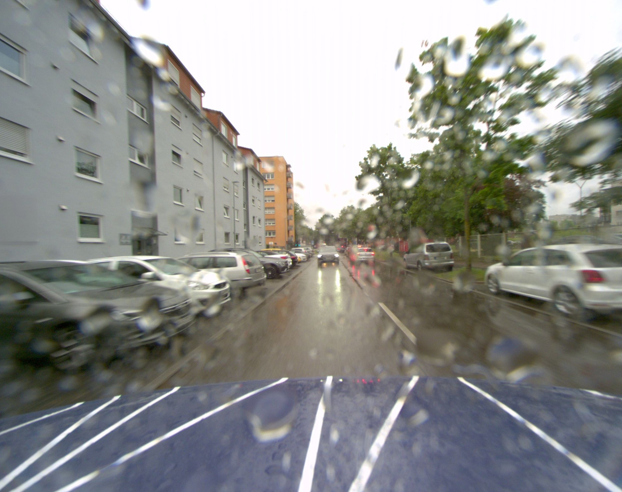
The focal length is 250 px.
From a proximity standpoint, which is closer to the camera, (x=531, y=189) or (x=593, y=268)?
(x=593, y=268)

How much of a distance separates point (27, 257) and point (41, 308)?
871 centimetres

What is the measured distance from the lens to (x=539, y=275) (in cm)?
536

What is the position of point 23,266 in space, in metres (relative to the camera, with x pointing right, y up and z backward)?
(-9.80, -0.69, -9.55)

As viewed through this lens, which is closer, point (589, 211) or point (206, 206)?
point (589, 211)

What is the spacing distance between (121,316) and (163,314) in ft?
1.63

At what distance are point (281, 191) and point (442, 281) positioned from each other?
55.0 m

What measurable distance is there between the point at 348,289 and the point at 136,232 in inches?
478

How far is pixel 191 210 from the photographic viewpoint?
2021 cm

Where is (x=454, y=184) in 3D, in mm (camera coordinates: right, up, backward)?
(12858, 5525, -21919)

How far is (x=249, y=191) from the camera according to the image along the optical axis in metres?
34.1

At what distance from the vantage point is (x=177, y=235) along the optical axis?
63.7 ft

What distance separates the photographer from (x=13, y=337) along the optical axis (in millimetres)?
3522

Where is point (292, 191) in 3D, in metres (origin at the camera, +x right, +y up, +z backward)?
(-4.94, 15.31, -72.97)

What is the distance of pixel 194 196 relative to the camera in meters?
20.7

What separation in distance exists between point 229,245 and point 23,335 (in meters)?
24.3

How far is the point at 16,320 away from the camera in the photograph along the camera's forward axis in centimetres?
356

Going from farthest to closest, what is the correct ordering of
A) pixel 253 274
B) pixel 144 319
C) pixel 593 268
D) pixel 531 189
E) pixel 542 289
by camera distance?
pixel 531 189, pixel 253 274, pixel 542 289, pixel 593 268, pixel 144 319

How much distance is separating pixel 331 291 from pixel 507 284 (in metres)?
5.35

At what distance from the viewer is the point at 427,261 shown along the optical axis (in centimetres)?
1282

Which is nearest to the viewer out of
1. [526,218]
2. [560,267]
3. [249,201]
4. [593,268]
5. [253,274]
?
[593,268]

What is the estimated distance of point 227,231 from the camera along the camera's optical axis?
26814mm

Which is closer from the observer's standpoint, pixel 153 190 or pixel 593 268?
pixel 593 268
